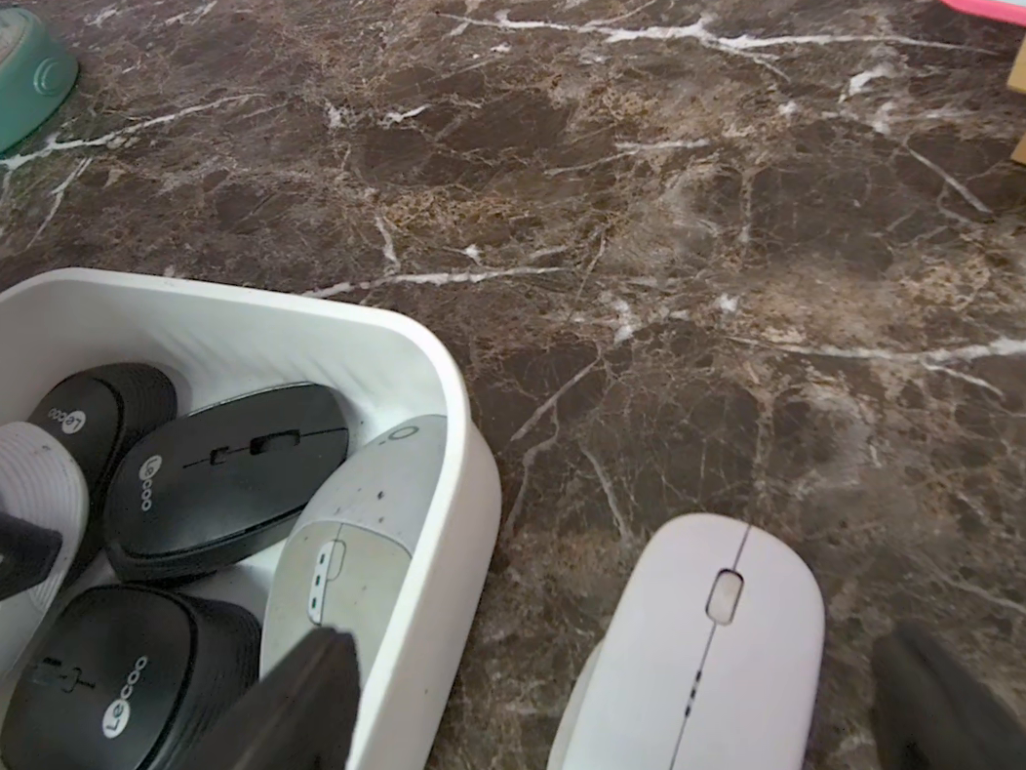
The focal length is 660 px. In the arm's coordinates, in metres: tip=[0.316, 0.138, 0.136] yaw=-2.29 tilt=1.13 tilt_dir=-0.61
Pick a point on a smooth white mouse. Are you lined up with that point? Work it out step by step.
Smooth white mouse: at (679, 749)
Spot straight below the gripper: (690, 738)
Error right in the picture ≈ -0.004 m
Error up in the picture ≈ -0.002 m
Picture right, in the arm's axes = (cos(yaw), sin(yaw)) = (cos(-2.29), sin(-2.29)) = (-0.659, -0.752)
Picture up, in the arm's axes = (-sin(yaw), cos(yaw)) = (0.752, -0.659)
Move = error right × picture right + error up × picture up = -0.004 × (-0.659, -0.752) + (-0.002) × (0.752, -0.659) = (0.001, 0.004) m
Target = tip + move = (0.316, 0.138) + (0.001, 0.004) = (0.317, 0.142) m
Distance to move = √(0.001² + 0.004²) = 0.004 m
Lined up (within 0.02 m)? 0.004 < 0.02, so yes
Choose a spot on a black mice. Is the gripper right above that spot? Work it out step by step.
Black mice: at (217, 480)
Spot straight below the gripper: (690, 738)
Error right in the picture ≈ -0.170 m
Error up in the picture ≈ 0.077 m
Picture right, in the arm's axes = (cos(yaw), sin(yaw)) = (cos(-2.29), sin(-2.29)) = (-0.659, -0.752)
Picture up, in the arm's axes = (-sin(yaw), cos(yaw)) = (0.752, -0.659)
Move = error right × picture right + error up × picture up = -0.170 × (-0.659, -0.752) + 0.077 × (0.752, -0.659) = (0.170, 0.077) m
Target = tip + move = (0.316, 0.138) + (0.170, 0.077) = (0.486, 0.215) m
Distance to move = √(0.170² + 0.077²) = 0.187 m
Lined up (within 0.02 m)? 0.187 ≥ 0.02, so no
